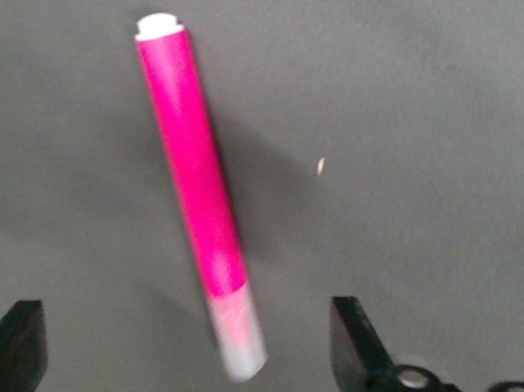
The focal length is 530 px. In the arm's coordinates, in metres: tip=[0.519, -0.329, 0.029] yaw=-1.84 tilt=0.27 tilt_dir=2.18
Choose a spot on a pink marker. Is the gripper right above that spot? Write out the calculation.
Pink marker: pixel (196, 189)
Going straight down, the gripper lands at: (204, 294)
Offset right in the picture ≈ -0.002 m
Offset up in the picture ≈ 0.040 m
Picture right, in the arm's axes = (cos(yaw), sin(yaw)) = (cos(-1.84), sin(-1.84)) = (-0.266, -0.964)
Picture up, in the arm's axes = (-sin(yaw), cos(yaw)) = (0.964, -0.266)
Move = offset right × picture right + offset up × picture up = -0.002 × (-0.266, -0.964) + 0.040 × (0.964, -0.266) = (0.039, -0.009) m
Goal = tip + move = (0.519, -0.329) + (0.039, -0.009) = (0.558, -0.338) m
Length of the move = √(0.039² + (-0.009)²) = 0.040 m
Lined up (within 0.02 m)? 0.040 ≥ 0.02, so no
